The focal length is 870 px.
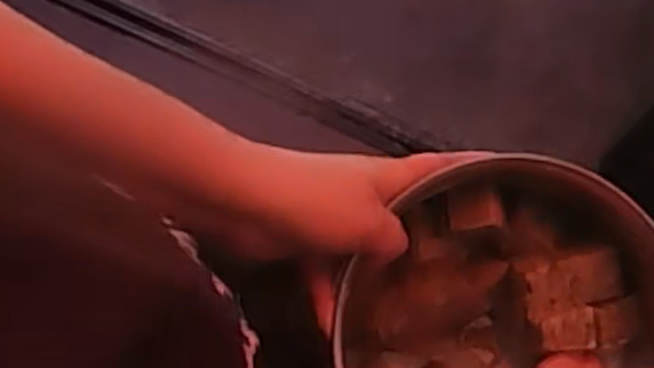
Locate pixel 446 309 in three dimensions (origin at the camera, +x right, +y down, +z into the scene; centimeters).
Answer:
(7.4, 7.7, 52.6)

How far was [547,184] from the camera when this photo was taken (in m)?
0.517

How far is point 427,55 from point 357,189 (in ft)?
4.280

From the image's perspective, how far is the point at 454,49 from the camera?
1.701 metres

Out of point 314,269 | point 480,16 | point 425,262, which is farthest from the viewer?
point 480,16

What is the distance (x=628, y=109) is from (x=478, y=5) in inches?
14.22

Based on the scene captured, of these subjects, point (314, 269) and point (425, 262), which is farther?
point (425, 262)

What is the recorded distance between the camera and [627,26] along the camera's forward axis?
1.611 metres

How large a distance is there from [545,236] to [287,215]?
190 mm

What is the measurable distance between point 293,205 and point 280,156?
27 millimetres

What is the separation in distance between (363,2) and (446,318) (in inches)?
50.06

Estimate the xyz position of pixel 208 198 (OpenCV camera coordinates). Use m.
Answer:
(-0.055, 0.007, 0.427)

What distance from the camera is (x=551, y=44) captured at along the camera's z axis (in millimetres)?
1655

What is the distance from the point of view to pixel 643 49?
1588 millimetres

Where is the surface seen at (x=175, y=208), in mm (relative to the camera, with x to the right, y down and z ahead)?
(-71, 12, 429)

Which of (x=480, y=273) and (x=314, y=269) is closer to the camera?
(x=314, y=269)

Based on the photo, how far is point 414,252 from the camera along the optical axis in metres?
0.531

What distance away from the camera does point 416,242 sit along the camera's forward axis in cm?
53.2

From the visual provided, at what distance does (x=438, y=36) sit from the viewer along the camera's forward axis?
1708 mm

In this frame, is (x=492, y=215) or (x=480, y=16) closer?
(x=492, y=215)

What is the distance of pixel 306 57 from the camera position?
1.740 metres

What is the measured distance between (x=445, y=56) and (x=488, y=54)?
0.086 metres

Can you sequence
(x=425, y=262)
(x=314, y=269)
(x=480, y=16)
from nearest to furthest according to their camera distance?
(x=314, y=269), (x=425, y=262), (x=480, y=16)
